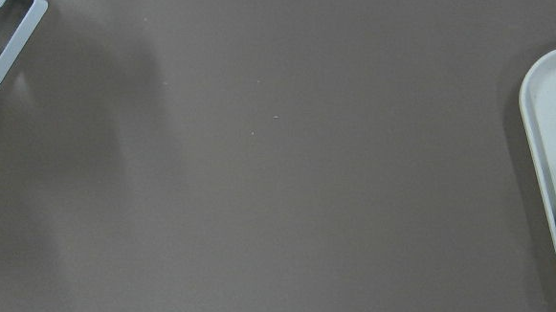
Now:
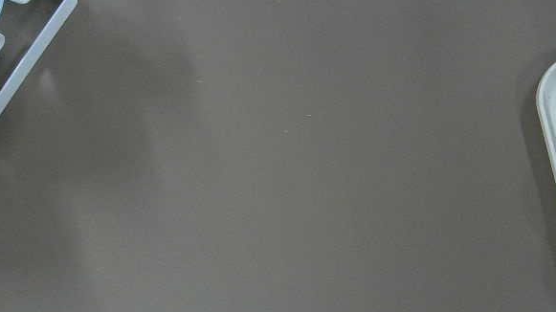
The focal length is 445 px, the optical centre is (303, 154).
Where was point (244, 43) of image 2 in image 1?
[210, 43]
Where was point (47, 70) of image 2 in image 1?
[20, 73]
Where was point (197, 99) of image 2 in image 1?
[164, 101]
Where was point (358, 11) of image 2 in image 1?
[327, 6]
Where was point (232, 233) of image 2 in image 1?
[199, 237]
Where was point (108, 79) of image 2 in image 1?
[78, 83]
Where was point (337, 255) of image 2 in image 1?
[305, 262]
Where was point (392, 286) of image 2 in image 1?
[363, 296]
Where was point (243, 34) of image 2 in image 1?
[209, 34]
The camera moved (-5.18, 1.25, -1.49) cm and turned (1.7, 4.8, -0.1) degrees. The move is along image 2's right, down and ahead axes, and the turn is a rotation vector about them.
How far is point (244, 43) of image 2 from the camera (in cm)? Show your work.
Match in image 1: (210, 43)
Lens distortion: small
With the camera's turn undone = (210, 43) rotated by (-1.7, -4.8, 0.1) degrees = (171, 55)
Disparity in x = 171 - 244 = -73 px
Pixels from centre = 171 - 303 = -132 px
Depth = (focal length × move right - pixels from centre × move ahead) / disparity = (445 × (-5.18) - (-132) × (-1.49)) / (-73) = (-2305.1 - 196.68) / (-73) = -2501.78 / (-73) = 34.3 cm
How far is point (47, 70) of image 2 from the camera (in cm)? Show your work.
Match in image 1: (20, 73)
Lens distortion: small
With the camera's turn undone = (20, 73) rotated by (-1.7, -4.8, 0.1) degrees = (-34, 82)
Disparity in x = -34 - 47 = -81 px
Pixels from centre = -34 - 303 = -337 px
Depth = (focal length × move right - pixels from centre × move ahead) / disparity = (445 × (-5.18) - (-337) × (-1.49)) / (-81) = (-2305.1 - 502.13) / (-81) = -2807.23 / (-81) = 34.7 cm
